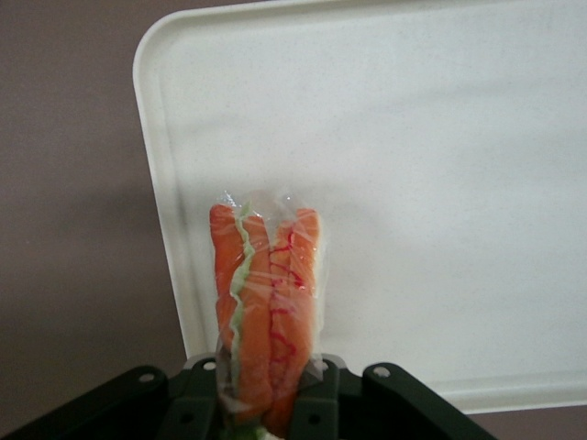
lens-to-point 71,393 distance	10.2 inches
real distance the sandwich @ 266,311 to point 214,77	5.7 inches
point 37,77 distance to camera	8.2 inches
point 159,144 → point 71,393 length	7.7 inches
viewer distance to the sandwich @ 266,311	4.8 inches
